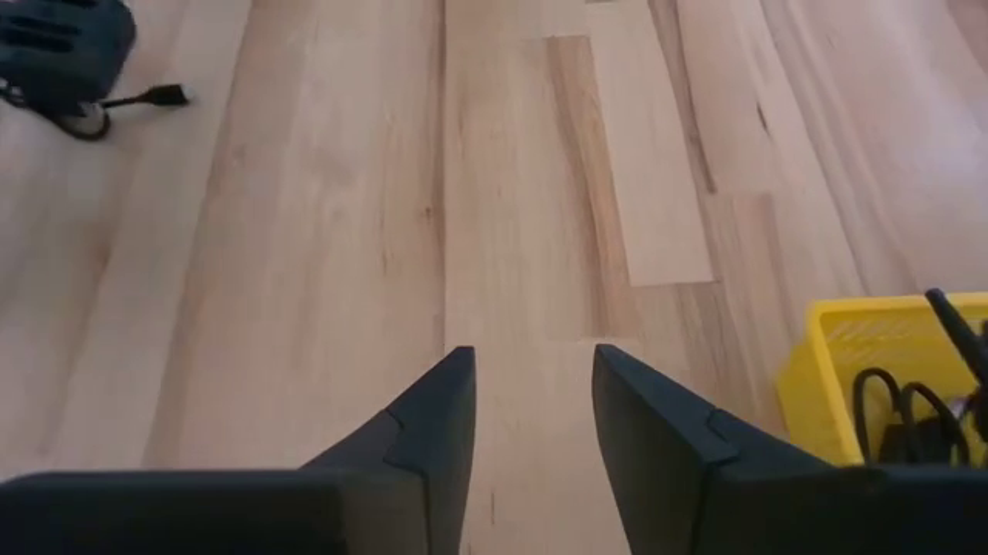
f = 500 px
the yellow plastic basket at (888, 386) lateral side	right
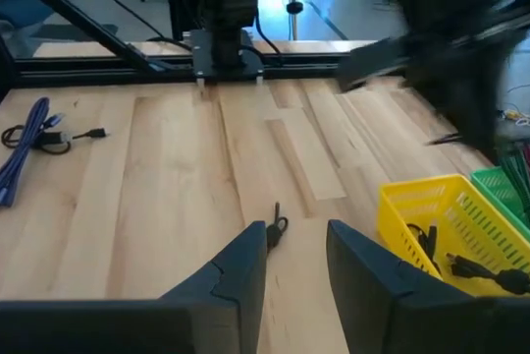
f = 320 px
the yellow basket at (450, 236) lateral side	right
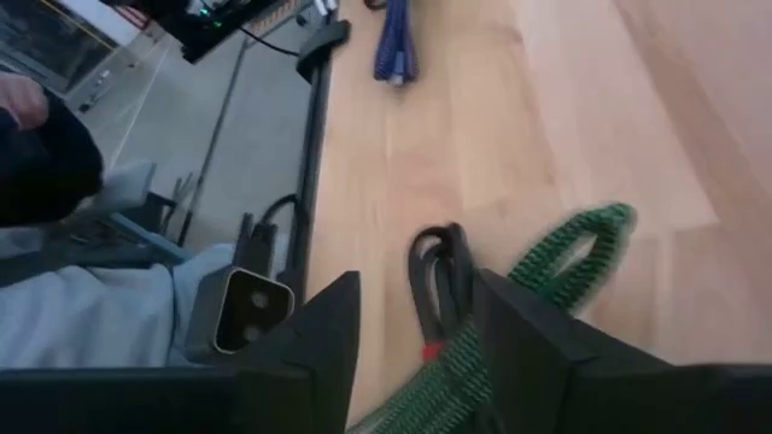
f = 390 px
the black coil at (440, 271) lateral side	right
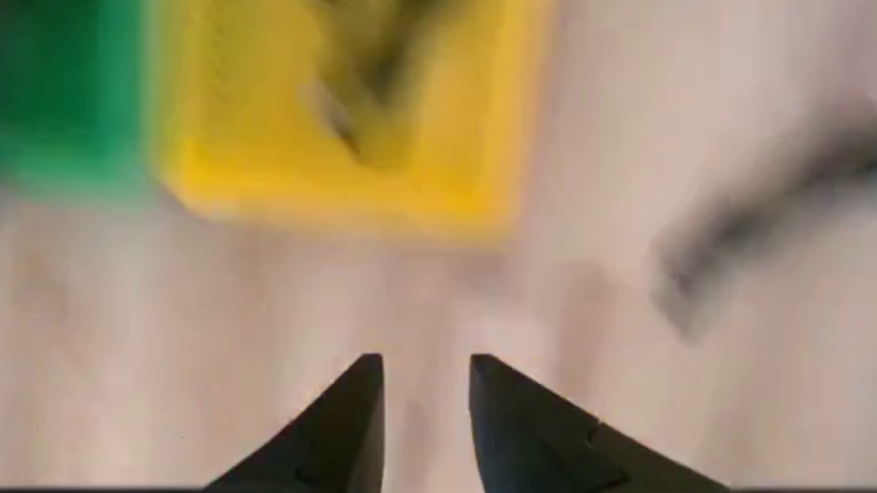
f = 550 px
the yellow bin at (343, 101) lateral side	left
